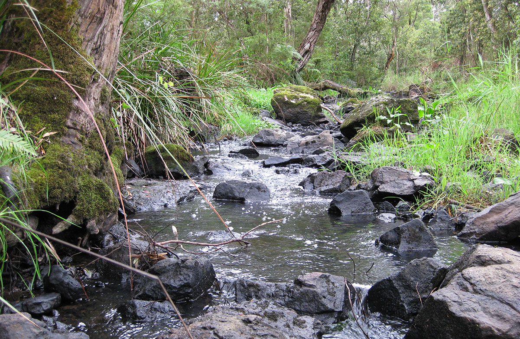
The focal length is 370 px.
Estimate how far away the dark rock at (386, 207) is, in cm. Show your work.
Edges: (376, 207), (394, 206)
Real size ≈ 18.0 cm
Size in the image = √((394 − 376)² + (207 − 206)²) = 18 px
Depth = focal length × real size / size in the image = 370 × 18.0 / 18 = 370.0 cm
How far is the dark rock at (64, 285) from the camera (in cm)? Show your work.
Edges: (47, 274), (80, 298)
Real size ≈ 22.3 cm
Size in the image = √((80 − 47)² + (298 − 274)²) = 41 px
Depth = focal length × real size / size in the image = 370 × 22.3 / 41 = 201.2 cm
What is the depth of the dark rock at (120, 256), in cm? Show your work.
Edges: (99, 250), (145, 250)
Real size ≈ 29.6 cm
Size in the image = 145 − 99 = 46 px
Depth = focal length × real size / size in the image = 370 × 29.6 / 46 = 238.1 cm
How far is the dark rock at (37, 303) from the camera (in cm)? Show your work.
Edges: (17, 309), (60, 295)
Real size ≈ 23.3 cm
Size in the image = √((60 − 17)² + (309 − 295)²) = 45 px
Depth = focal length × real size / size in the image = 370 × 23.3 / 45 = 191.6 cm
